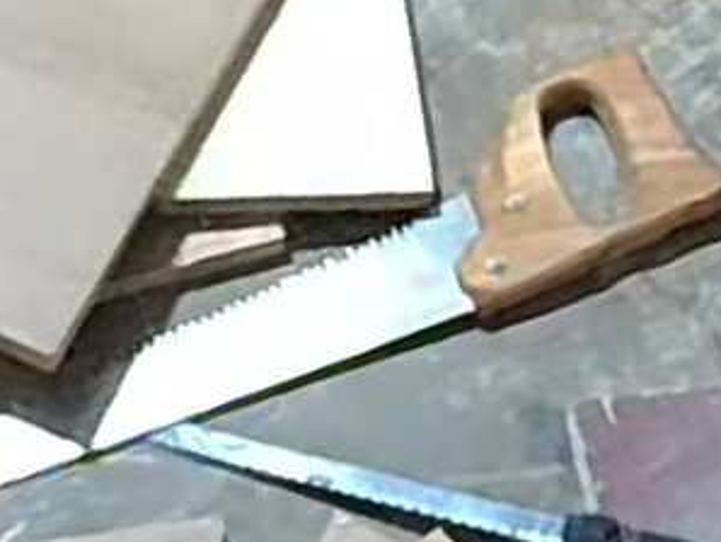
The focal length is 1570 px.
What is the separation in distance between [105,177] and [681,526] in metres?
0.295

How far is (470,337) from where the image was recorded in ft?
2.419

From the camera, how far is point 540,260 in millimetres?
734

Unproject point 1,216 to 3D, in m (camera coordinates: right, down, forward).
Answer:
(-0.158, -0.024, 0.687)

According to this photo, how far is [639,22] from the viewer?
2.739ft

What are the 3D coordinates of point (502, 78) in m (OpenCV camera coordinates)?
(0.073, -0.099, 0.807)

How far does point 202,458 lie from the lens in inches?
27.91

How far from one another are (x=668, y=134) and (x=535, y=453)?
0.180 metres

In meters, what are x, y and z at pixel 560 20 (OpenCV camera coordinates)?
(0.106, -0.133, 0.829)

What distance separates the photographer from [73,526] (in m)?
0.686

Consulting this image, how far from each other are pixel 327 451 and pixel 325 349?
49mm

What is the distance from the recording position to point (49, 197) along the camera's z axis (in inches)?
27.25

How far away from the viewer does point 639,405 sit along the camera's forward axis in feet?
2.332

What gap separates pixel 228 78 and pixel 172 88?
2.7 centimetres

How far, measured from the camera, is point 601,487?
0.693 meters

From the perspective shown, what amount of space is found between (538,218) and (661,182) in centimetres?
7.1

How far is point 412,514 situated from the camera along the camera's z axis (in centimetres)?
69.0

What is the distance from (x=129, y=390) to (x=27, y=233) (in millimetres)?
89
